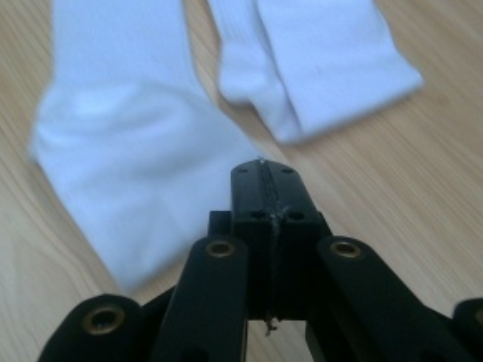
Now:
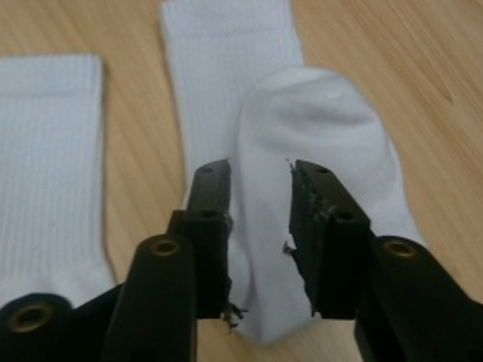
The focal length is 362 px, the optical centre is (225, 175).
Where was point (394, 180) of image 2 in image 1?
[384, 30]
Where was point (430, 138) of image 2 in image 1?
[407, 11]
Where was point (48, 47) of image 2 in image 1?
out of view
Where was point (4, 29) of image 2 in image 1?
out of view
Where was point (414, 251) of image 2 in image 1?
on the gripper
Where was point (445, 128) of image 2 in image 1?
[417, 4]
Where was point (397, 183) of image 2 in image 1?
[387, 33]
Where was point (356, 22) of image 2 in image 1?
out of view
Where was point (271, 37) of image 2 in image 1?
out of view
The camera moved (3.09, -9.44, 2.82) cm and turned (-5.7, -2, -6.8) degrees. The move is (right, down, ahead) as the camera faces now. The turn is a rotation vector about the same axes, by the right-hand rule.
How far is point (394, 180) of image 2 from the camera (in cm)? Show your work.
Match in image 1: (384, 30)
Lens distortion: small
Without the rotation = (384, 30) rotated by (5.7, 2, 6.8) degrees = (426, 6)
Parallax in y = 6 - 180 = -174 px
Pixels from centre = 6 - 175 = -169 px
Depth = (focal length * move down - pixels from centre * move ahead) / parallax = (362 * (-9.44) - (-169) * 2.82) / (-174) = (-3417.28 - (-476.58)) / (-174) = -2940.7 / (-174) = 16.9 cm
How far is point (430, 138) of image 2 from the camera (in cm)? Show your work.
Match in image 1: (407, 11)
Lens distortion: small
Without the rotation = (407, 11) rotated by (5.7, 2, 6.8) degrees = (455, -13)
Parallax in y = -13 - 138 = -151 px
Pixels from centre = -13 - 175 = -188 px
Depth = (focal length * move down - pixels from centre * move ahead) / parallax = (362 * (-9.44) - (-188) * 2.82) / (-151) = (-3417.28 - (-530.16)) / (-151) = -2887.12 / (-151) = 19.1 cm
